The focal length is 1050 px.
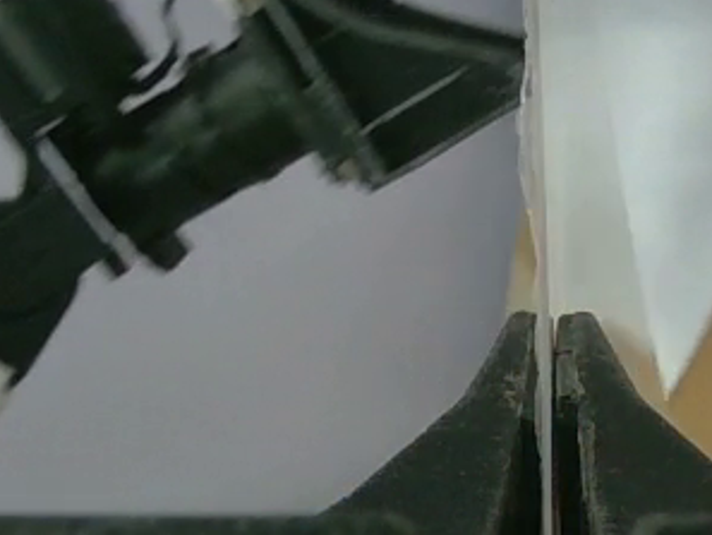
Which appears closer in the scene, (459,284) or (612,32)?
(612,32)

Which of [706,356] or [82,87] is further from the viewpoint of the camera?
[706,356]

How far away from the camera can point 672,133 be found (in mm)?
546

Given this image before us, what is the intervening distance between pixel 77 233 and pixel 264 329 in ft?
1.09

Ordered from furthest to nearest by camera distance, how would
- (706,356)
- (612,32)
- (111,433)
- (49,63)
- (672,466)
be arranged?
(111,433)
(612,32)
(706,356)
(49,63)
(672,466)

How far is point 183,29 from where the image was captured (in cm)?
70.6

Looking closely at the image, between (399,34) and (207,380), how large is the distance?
42.7cm

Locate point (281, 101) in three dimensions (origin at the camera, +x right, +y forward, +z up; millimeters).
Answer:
(-28, 428, 66)

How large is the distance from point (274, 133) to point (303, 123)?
22 millimetres

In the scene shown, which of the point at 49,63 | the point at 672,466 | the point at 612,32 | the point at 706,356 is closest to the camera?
the point at 672,466

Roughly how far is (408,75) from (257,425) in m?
0.44

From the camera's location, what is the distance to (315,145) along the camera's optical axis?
0.43 meters

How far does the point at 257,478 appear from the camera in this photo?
816 mm

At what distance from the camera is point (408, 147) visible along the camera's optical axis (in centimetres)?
42.4

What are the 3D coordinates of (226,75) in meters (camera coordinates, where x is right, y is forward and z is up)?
(-0.051, 0.443, 0.079)

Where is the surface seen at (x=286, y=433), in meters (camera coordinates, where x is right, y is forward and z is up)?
(-0.048, 0.811, -0.123)

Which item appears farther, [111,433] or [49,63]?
[111,433]

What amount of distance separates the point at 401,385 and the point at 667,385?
307 mm

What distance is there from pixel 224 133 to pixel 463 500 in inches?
14.85

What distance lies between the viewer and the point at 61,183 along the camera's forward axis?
1.489 feet

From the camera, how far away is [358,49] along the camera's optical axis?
0.41 m

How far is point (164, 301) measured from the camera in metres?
0.76

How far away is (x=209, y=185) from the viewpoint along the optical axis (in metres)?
0.46
